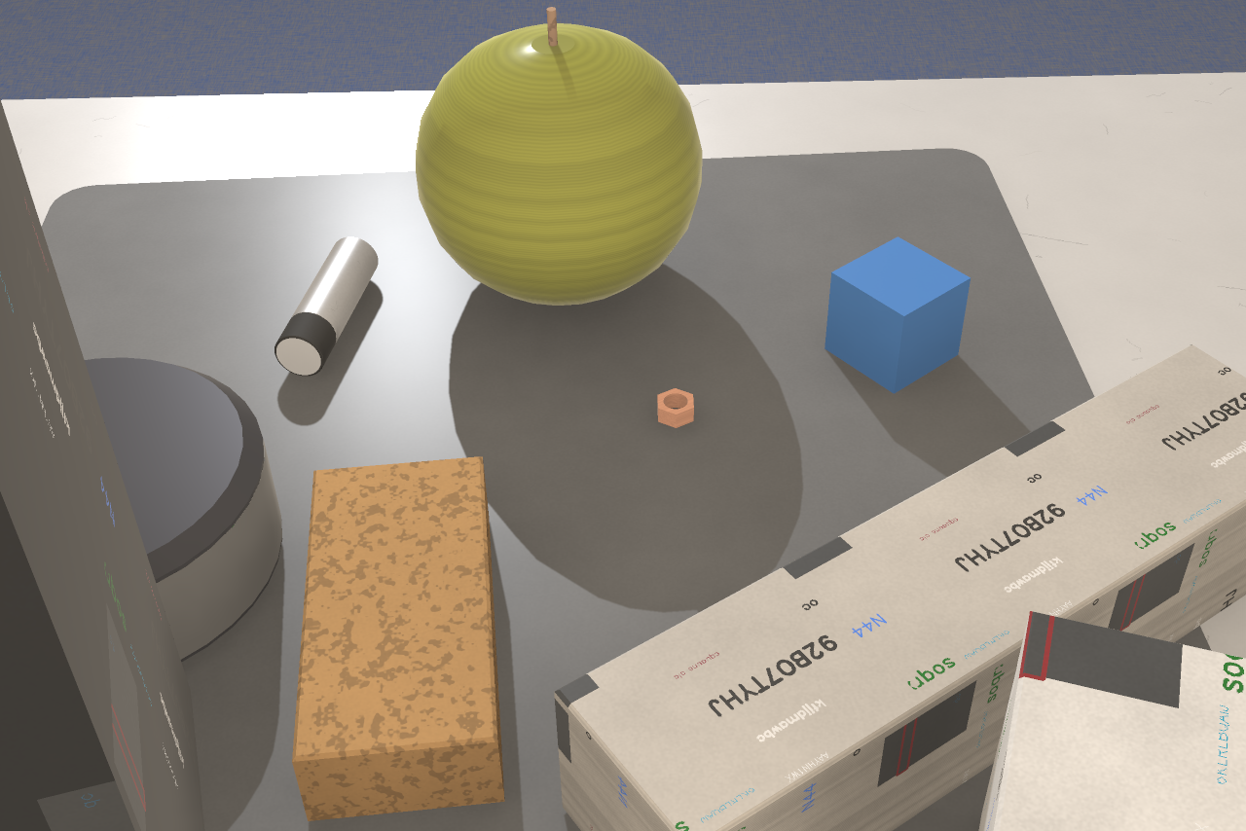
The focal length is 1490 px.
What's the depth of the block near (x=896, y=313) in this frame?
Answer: 39.5 centimeters
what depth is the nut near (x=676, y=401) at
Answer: 40.6 centimeters
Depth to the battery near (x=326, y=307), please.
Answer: 42.3 centimeters
